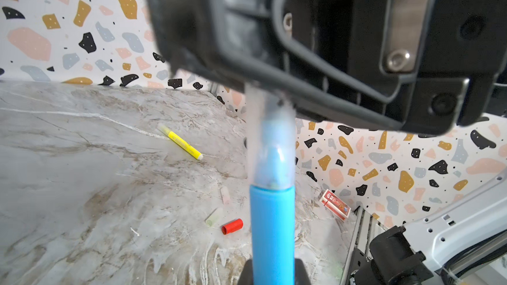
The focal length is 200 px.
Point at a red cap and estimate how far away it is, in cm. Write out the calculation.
Pixel: (230, 227)
Opposite edges: (222, 231), (242, 222)
Apparent span = sqrt((242 - 222)^2 + (231 - 222)^2) = 22 px
True span: about 3.9 cm
Distance = focal length * true span / apparent span = 200 * 3.9 / 22 = 35.5 cm
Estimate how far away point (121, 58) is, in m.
0.533
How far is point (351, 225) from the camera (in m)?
0.582
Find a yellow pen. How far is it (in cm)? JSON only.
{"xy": [162, 127], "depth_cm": 48.8}
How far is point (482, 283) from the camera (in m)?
0.566
